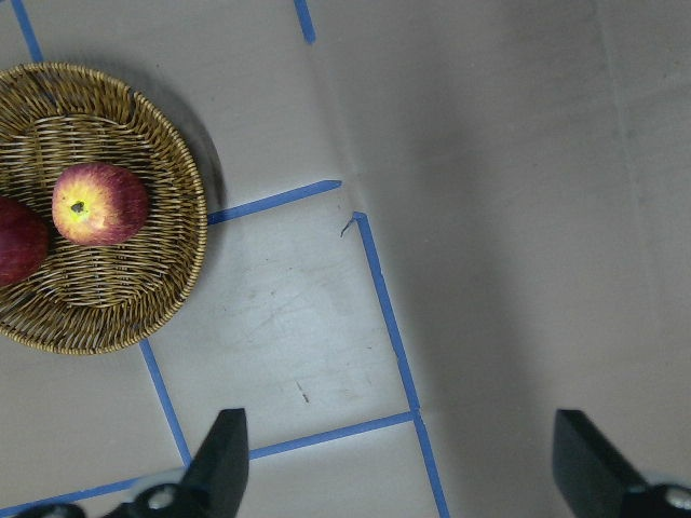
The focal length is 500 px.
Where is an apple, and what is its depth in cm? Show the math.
Location: (99, 199)
Edges: (100, 162), (100, 245)
Size in pixels = 245 - 162 = 83 px
Physical size ≈ 6.6 cm
Distance from the camera = focal length * physical size / size in pixels = 500 * 6.6 / 83 = 39.8 cm
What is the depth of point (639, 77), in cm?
42.3
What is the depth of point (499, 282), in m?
0.46
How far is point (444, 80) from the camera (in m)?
0.43
